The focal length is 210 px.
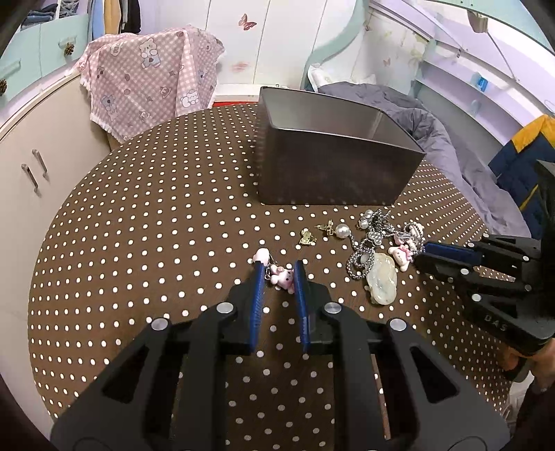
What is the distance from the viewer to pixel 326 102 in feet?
0.652

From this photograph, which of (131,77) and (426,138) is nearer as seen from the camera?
(131,77)

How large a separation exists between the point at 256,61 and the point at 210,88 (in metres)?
0.475

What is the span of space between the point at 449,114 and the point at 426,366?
2.069 metres

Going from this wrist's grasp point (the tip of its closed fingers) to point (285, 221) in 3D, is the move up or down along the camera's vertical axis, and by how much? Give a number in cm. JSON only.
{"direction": "up", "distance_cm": 3.0}

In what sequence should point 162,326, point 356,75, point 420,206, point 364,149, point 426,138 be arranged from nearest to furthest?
point 162,326, point 364,149, point 420,206, point 426,138, point 356,75

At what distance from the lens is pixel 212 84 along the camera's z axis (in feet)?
3.517

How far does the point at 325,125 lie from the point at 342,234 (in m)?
0.131

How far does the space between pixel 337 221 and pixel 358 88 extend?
57.10 inches

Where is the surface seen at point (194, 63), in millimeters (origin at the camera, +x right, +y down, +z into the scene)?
(-321, -576, 618)

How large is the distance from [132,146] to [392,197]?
0.287 m

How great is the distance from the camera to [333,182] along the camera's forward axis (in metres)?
0.164

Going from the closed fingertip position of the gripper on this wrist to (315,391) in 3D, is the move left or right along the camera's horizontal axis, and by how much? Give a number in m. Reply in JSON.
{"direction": "right", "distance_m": 0.021}

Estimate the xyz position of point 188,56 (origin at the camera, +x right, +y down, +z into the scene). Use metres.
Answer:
(-0.334, -0.589, 0.585)

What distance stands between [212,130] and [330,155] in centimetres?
16.2

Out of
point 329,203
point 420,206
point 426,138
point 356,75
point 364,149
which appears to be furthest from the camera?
point 356,75

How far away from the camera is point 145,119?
2.362ft

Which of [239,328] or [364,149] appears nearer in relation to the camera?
[239,328]

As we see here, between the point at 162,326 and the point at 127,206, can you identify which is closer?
the point at 162,326

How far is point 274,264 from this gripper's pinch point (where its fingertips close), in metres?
0.008

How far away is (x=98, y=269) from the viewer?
10.6 cm

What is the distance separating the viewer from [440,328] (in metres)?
0.117

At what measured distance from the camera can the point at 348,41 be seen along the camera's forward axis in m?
1.181

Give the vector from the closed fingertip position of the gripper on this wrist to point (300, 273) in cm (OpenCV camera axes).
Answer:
(1.2, -0.5, -2.3)

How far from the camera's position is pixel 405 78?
146.2cm

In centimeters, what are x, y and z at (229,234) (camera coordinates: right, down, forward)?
(-3.5, 1.4, 14.8)

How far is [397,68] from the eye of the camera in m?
1.384
